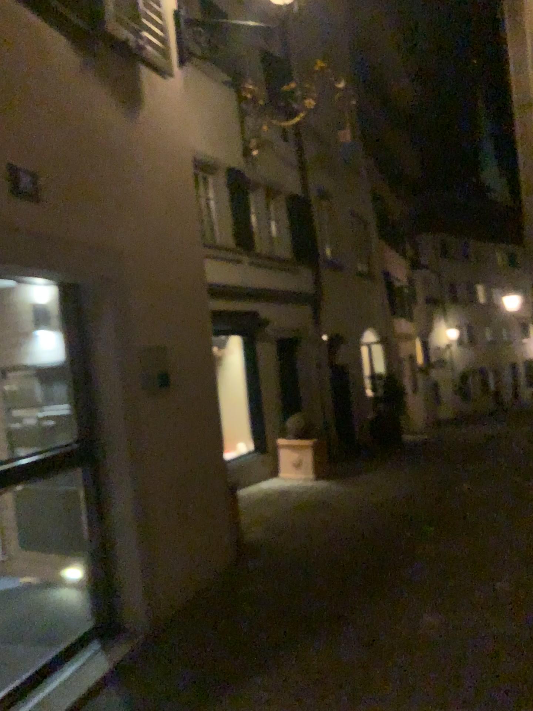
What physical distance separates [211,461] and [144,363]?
43.4 inches

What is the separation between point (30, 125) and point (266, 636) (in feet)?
9.92

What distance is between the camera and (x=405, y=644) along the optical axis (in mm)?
3271

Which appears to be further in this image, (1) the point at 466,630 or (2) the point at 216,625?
(2) the point at 216,625

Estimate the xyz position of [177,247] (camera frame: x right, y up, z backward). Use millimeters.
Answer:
(-637, 731, -4359)

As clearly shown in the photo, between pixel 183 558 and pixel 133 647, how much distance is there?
67 cm

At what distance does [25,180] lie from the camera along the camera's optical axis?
281 centimetres

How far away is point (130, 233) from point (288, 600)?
2590 millimetres

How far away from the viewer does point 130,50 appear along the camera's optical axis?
154 inches

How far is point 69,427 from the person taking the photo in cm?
365

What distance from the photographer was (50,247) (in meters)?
2.94

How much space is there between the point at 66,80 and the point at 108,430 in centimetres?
196

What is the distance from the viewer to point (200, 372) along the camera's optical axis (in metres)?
4.44

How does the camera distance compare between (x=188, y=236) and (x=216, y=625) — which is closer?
(x=216, y=625)

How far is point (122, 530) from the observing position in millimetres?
3539

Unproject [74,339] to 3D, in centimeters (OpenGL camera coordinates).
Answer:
(-117, 5, -370)

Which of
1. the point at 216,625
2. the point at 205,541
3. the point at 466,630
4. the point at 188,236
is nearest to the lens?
the point at 466,630

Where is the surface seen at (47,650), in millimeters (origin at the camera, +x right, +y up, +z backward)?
(-1251, -1733, -3441)

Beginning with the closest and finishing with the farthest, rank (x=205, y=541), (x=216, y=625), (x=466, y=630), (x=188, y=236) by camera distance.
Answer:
(x=466, y=630) → (x=216, y=625) → (x=205, y=541) → (x=188, y=236)

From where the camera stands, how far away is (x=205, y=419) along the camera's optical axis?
14.4 ft

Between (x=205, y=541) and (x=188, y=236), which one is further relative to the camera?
(x=188, y=236)

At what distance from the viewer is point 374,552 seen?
4871 mm

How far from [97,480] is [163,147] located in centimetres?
235
